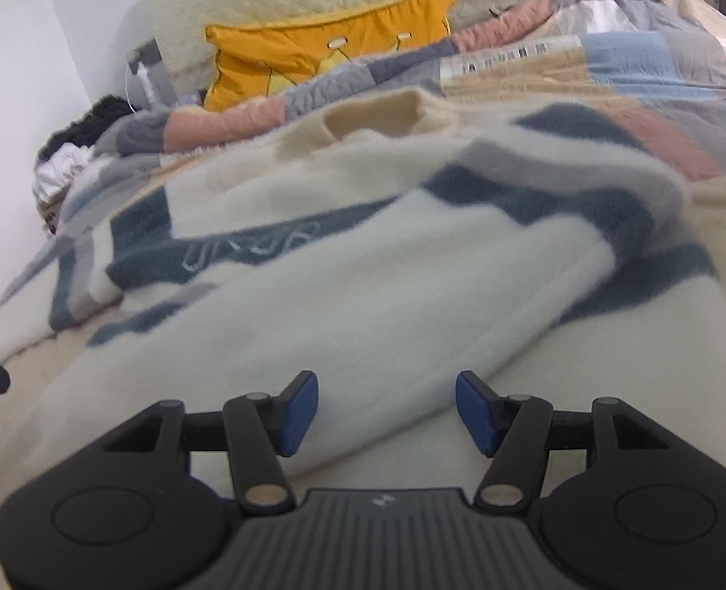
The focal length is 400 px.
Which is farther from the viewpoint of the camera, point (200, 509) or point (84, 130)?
point (84, 130)

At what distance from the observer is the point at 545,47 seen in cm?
49.6

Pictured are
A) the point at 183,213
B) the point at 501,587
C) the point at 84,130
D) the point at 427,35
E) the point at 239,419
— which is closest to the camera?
the point at 501,587

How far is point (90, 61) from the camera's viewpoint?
1.093m

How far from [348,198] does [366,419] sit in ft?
0.741

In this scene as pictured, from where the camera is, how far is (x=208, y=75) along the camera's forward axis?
40.22 inches

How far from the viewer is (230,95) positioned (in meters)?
0.836

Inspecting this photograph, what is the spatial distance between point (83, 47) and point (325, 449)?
1.728m

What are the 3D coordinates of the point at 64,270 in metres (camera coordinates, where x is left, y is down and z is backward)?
(0.398, -0.029, -0.426)

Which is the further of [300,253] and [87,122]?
[87,122]

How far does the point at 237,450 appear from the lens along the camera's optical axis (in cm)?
7.1

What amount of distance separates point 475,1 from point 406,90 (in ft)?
2.306

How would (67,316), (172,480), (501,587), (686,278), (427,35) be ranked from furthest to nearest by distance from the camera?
(427,35), (67,316), (686,278), (172,480), (501,587)

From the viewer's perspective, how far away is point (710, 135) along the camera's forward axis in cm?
30.9

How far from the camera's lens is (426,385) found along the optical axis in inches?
6.48

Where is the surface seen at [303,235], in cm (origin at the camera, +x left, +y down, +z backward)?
(4.8, -4.8, -32.2)

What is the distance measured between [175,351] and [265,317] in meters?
0.059

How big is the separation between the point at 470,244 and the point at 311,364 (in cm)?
10.5

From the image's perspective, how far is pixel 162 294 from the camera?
1.062 feet

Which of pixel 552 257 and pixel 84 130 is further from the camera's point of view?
pixel 84 130

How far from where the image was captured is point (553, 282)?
0.555 ft

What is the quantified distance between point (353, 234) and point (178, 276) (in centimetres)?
17.8

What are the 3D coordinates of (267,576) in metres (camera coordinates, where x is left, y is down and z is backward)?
(0.013, 0.035, -0.041)
